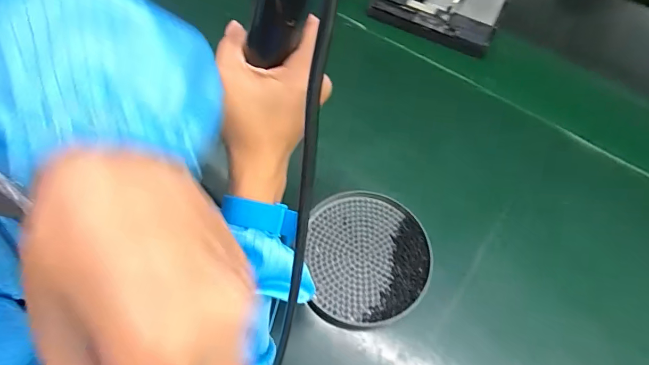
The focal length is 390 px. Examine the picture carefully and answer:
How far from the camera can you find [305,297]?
26.0 centimetres

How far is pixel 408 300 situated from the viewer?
314mm

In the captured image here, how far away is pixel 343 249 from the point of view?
0.34 m

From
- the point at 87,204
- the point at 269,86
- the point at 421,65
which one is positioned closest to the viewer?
the point at 87,204

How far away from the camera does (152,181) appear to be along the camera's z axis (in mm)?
142

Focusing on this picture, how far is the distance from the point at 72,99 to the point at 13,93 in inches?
0.67

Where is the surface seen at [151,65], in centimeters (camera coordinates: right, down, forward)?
(-6.9, -4.7, 15.7)

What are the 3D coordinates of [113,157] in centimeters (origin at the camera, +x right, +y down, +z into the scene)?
(-7.4, -0.9, 13.7)

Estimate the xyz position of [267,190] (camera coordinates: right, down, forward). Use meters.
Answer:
(-0.040, 0.005, 0.271)

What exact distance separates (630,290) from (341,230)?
0.831ft

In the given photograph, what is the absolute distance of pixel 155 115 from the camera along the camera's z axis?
0.496 feet

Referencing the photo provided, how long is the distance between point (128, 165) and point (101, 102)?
0.03 meters

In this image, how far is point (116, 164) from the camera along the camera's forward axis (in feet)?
0.45

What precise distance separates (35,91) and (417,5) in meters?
0.45

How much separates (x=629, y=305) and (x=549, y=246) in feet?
0.25

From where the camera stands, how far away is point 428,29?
1.536 feet

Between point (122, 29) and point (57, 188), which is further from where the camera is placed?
point (122, 29)

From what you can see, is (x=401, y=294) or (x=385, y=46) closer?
(x=401, y=294)

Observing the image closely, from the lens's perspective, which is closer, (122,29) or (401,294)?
(122,29)

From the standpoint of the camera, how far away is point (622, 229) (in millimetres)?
357

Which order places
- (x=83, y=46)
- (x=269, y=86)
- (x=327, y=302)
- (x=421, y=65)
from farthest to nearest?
(x=421, y=65)
(x=327, y=302)
(x=269, y=86)
(x=83, y=46)

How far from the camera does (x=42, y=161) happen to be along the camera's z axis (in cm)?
13.1

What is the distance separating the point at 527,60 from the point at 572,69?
0.186ft
